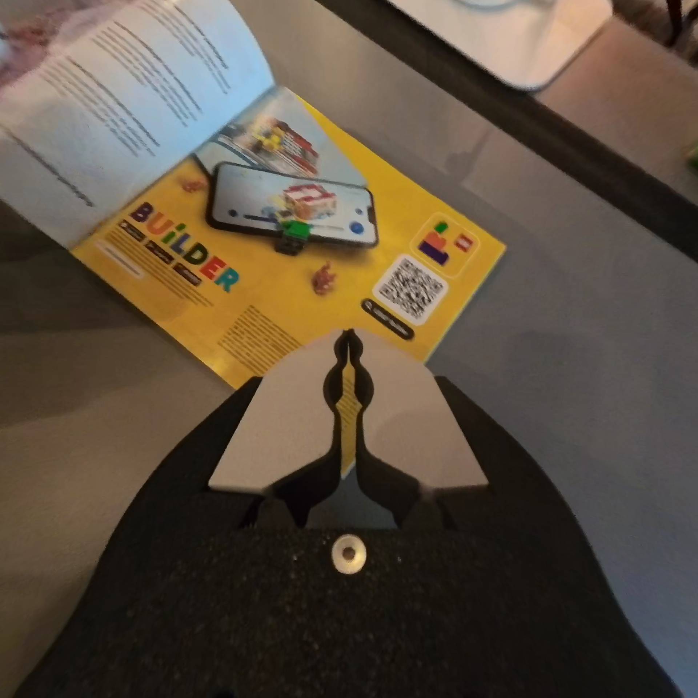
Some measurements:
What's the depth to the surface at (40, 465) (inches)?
5.6
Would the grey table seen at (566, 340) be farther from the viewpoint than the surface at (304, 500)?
Yes.
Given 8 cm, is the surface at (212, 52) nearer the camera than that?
No.
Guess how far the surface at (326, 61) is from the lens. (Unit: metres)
0.226
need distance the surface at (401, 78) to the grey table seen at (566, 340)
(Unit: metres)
0.230
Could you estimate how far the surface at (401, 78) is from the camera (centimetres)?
22.8
